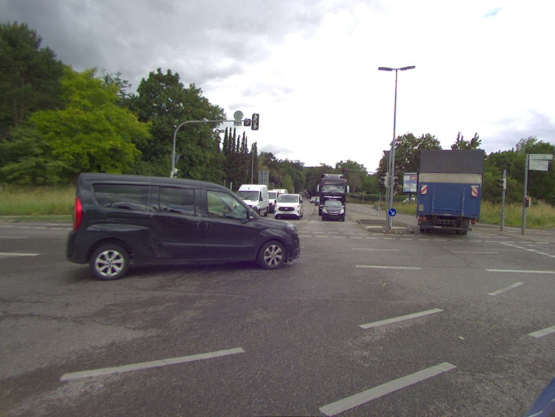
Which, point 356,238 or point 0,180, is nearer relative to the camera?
point 356,238

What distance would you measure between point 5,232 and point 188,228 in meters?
10.3

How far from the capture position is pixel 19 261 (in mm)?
7792

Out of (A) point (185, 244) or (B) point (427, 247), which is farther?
(B) point (427, 247)

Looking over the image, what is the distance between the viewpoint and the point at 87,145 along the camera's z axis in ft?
109

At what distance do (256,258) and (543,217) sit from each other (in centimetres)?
2965

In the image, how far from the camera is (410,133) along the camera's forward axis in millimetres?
51530

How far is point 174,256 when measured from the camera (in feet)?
21.6

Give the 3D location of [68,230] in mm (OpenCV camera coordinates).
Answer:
(-3492, 356, 5906)

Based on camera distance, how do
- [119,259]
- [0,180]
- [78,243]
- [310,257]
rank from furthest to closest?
[0,180] > [310,257] > [119,259] > [78,243]

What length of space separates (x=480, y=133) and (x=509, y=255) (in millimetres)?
39148

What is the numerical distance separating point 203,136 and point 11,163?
75.0 ft

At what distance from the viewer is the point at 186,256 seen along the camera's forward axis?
6706 mm

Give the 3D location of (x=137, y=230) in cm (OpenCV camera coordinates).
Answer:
(-250, 38, 627)

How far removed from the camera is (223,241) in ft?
22.6

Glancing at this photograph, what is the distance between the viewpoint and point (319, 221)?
2289cm

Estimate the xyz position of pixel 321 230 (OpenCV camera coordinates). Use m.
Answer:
(2.13, 1.03, 16.44)

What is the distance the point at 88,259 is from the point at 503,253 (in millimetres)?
10964

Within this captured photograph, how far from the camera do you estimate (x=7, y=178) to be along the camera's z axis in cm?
3185

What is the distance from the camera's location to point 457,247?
11.3 m

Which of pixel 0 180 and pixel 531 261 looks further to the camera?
pixel 0 180

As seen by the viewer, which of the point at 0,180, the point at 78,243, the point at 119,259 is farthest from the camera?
the point at 0,180

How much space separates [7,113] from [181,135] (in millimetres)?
18099
